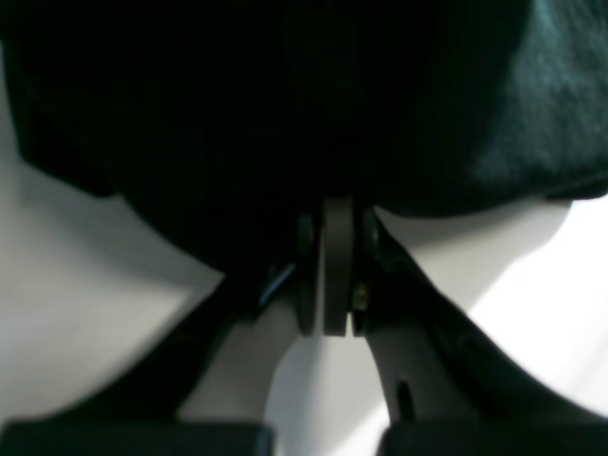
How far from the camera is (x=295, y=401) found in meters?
0.115

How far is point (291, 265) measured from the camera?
3.48 inches

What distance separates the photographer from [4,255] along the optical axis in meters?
0.096

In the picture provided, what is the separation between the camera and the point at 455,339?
0.060m

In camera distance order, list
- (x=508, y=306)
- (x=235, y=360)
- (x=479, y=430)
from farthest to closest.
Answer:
(x=508, y=306) → (x=235, y=360) → (x=479, y=430)

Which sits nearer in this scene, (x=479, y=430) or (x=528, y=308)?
(x=479, y=430)

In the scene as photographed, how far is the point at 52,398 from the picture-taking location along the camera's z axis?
0.101 meters

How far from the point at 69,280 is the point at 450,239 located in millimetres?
128

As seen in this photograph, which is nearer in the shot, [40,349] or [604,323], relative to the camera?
[40,349]

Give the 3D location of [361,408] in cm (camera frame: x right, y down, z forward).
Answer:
(2.1, 6.5, 12.1)

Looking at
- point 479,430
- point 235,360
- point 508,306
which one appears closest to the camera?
point 479,430

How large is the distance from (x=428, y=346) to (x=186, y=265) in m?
0.075

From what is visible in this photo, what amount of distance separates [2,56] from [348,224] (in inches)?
3.79

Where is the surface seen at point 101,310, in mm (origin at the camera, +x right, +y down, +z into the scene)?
(-57, 24, 103)

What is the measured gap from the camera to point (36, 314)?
0.325 ft

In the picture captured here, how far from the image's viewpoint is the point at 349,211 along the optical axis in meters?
0.093

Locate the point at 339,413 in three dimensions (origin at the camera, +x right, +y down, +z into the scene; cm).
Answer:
(1.3, 6.5, 11.9)

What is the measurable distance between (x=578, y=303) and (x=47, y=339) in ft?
0.672

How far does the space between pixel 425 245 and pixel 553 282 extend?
0.229 feet

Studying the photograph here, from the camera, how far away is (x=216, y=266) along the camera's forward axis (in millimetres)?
109

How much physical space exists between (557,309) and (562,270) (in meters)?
0.018

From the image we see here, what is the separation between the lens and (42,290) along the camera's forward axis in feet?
0.325

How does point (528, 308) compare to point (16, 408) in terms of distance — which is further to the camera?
point (528, 308)
